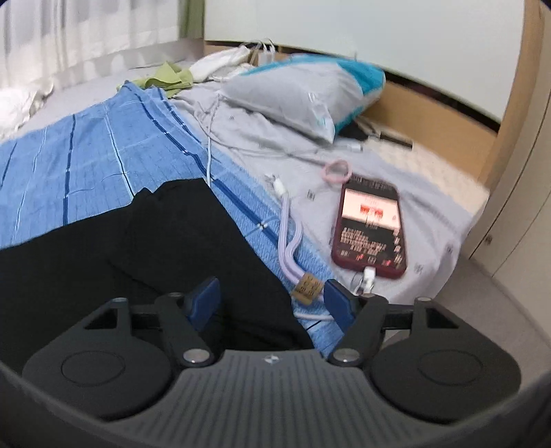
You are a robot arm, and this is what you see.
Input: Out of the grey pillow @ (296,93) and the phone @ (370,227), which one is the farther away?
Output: the grey pillow
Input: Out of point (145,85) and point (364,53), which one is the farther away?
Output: point (145,85)
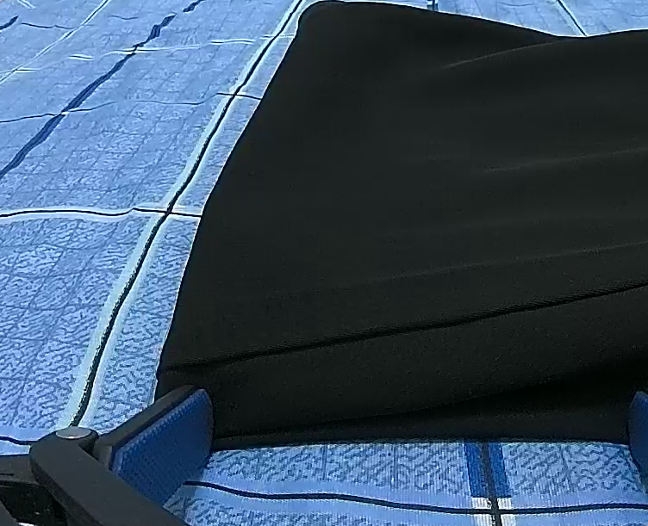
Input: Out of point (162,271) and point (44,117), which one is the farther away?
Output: point (44,117)
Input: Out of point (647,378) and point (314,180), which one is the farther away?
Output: point (314,180)
